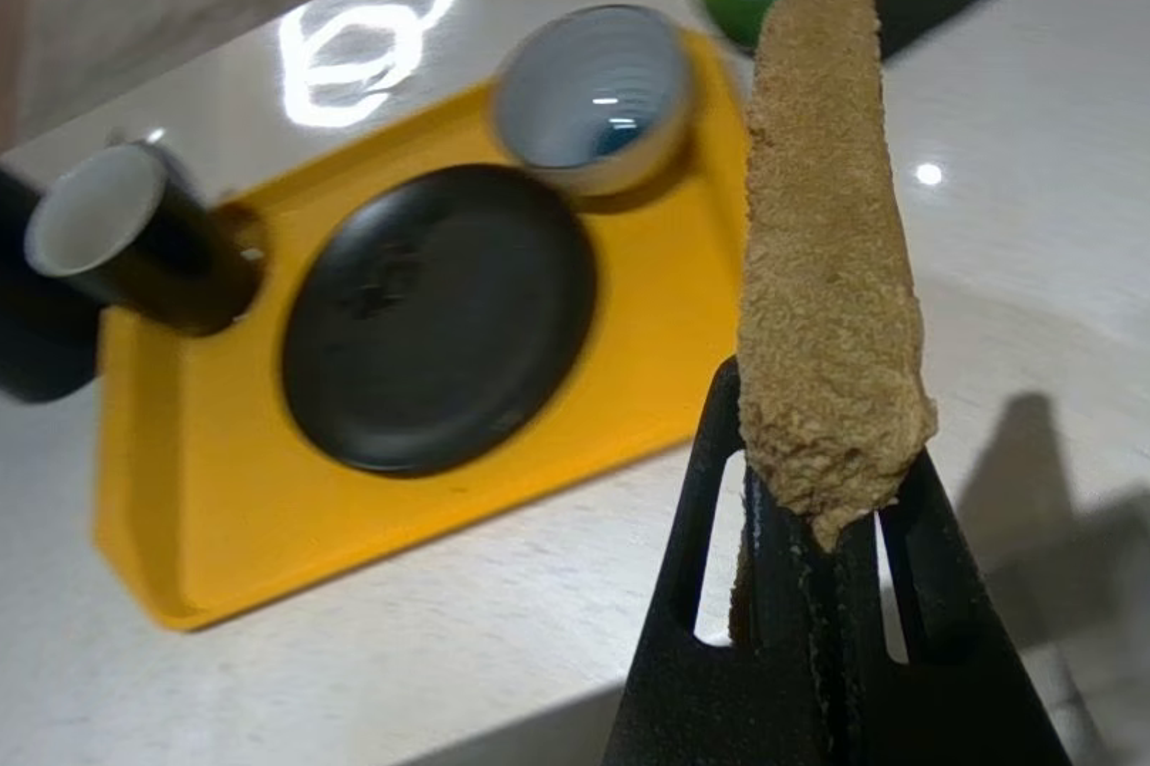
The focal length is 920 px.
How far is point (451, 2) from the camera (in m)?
0.653
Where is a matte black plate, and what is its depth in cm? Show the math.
Pixel: (444, 303)
Opposite edges: (353, 465), (526, 176)
Span in pixels = √((526 - 353)² + (465 - 176)²) = 337 px
True span ≈ 19.4 cm
Depth = focal length × true span / span in pixels = 920 × 19.4 / 337 = 53.0 cm
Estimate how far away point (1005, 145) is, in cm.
48.2
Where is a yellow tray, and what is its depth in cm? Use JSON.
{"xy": [235, 519], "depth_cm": 52.5}
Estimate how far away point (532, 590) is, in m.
0.458
